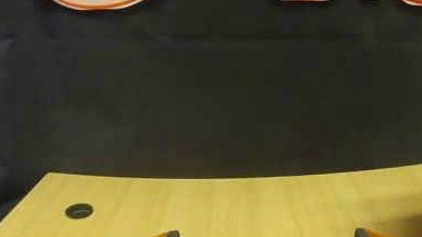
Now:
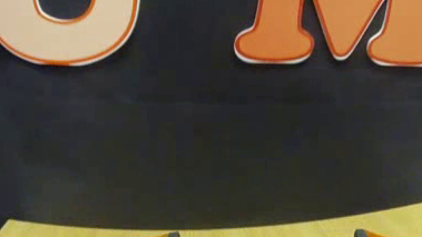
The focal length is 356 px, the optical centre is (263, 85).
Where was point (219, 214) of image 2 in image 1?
[256, 159]
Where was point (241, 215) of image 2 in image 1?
[277, 159]
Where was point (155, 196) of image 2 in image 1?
[191, 142]
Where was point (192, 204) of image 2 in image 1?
[228, 149]
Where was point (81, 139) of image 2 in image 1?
[122, 82]
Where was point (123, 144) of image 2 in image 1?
[162, 84]
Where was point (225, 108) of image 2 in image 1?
[260, 47]
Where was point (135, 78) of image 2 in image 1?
[173, 19]
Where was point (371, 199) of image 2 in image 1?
[408, 142]
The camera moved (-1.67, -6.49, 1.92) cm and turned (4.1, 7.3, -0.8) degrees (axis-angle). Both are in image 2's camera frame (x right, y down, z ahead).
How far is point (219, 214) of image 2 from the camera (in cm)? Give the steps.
In image 1: (256, 159)
Lens distortion: too large to triangulate
Depth ≈ 57.3 cm
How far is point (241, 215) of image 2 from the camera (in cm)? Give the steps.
In image 1: (277, 159)
Lens distortion: too large to triangulate
Depth ≈ 58.0 cm
